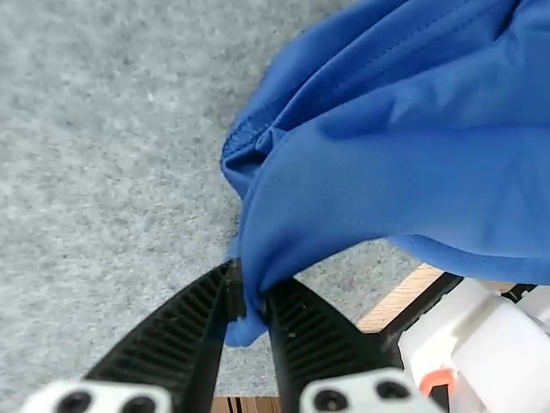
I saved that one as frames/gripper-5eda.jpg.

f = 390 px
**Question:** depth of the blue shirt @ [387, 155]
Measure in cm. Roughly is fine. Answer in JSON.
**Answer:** {"estimate_cm": 13}

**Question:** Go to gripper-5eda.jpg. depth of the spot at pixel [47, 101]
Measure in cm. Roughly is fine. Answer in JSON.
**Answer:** {"estimate_cm": 12}

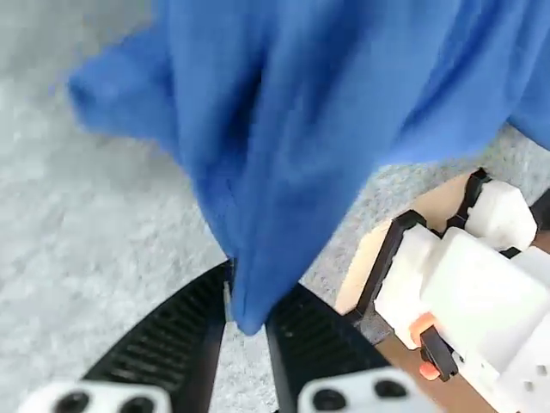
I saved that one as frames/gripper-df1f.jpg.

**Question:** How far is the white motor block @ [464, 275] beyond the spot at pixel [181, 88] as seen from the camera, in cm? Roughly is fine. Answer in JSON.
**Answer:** {"estimate_cm": 8}

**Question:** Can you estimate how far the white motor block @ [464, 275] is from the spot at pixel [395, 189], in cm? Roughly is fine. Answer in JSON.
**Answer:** {"estimate_cm": 6}

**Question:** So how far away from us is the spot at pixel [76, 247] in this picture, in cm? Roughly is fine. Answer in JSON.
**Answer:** {"estimate_cm": 13}

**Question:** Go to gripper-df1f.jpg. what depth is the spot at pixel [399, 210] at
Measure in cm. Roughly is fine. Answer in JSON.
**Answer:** {"estimate_cm": 19}

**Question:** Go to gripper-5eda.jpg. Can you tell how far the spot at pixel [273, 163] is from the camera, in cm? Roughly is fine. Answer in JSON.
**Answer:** {"estimate_cm": 12}

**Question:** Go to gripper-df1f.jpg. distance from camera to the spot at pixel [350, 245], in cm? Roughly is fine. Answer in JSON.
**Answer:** {"estimate_cm": 19}

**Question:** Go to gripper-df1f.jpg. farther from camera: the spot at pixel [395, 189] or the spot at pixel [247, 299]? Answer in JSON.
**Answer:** {"estimate": "spot at pixel [395, 189]"}

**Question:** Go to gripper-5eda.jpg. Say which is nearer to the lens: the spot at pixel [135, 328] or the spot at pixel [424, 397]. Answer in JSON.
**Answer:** {"estimate": "spot at pixel [424, 397]"}

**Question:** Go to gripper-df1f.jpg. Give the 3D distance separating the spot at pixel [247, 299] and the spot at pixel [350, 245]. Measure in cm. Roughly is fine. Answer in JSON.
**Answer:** {"estimate_cm": 8}

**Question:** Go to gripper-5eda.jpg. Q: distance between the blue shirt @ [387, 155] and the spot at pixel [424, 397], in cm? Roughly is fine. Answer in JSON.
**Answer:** {"estimate_cm": 8}

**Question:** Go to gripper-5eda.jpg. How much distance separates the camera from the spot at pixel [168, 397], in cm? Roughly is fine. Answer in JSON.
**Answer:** {"estimate_cm": 7}

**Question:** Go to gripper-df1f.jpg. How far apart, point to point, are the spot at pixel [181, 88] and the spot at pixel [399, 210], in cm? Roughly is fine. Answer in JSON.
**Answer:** {"estimate_cm": 12}

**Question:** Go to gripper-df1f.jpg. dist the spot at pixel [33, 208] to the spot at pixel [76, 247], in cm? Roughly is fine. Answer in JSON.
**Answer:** {"estimate_cm": 2}

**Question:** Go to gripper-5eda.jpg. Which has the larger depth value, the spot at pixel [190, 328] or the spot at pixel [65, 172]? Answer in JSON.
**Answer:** {"estimate": "spot at pixel [65, 172]"}

